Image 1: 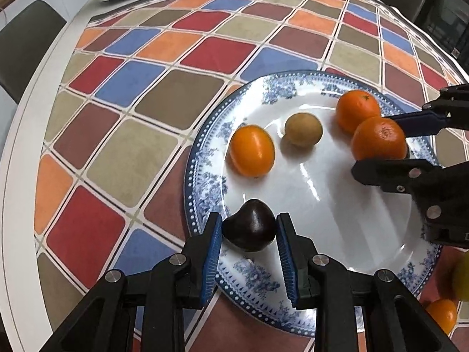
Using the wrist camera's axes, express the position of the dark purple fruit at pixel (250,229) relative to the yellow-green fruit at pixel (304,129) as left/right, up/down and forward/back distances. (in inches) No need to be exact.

2 in left, 2 in down, 2 in back

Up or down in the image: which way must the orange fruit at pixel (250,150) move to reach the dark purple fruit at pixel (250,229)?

Down

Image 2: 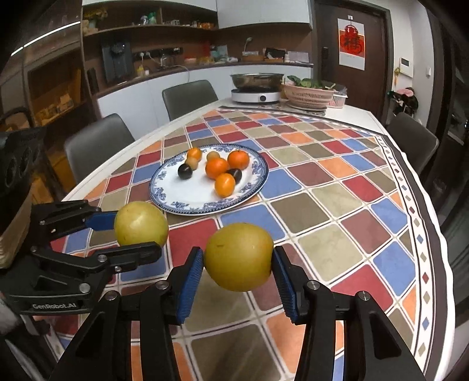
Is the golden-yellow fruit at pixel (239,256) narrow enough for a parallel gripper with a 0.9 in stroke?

No

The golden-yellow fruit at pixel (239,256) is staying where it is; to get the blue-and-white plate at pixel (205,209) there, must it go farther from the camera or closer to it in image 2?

Closer

